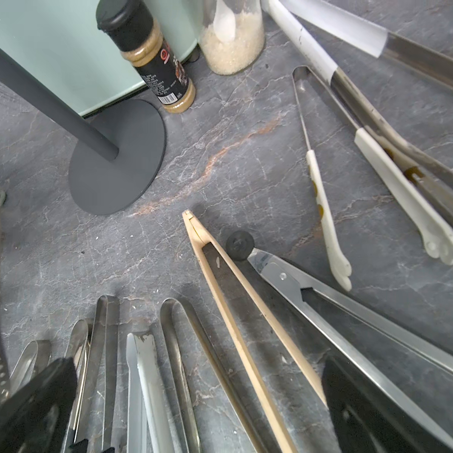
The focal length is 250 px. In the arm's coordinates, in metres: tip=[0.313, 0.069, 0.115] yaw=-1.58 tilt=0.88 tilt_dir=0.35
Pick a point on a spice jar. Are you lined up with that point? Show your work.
Spice jar: pixel (126, 19)
Spot straight below the gripper: (250, 349)
Offset right in the image ≈ -0.060 m
Offset up in the image ≈ 0.212 m
Image right, in the arm's axes = (cos(yaw), sin(yaw)) = (cos(-1.58), sin(-1.58)) = (-0.009, -1.000)
Image up, in the arm's axes = (-sin(yaw), cos(yaw)) = (1.000, -0.009)
Move = offset right · image right + offset up · image up = -0.060 · (-0.009, -1.000) + 0.212 · (1.000, -0.009) = (0.213, 0.058) m
New position = tip + move = (0.313, 0.069) + (0.213, 0.058) = (0.526, 0.127) m
Length of the move = √(0.213² + 0.058²) = 0.221 m
Lined up (within 0.02 m)? 0.221 ≥ 0.02, so no
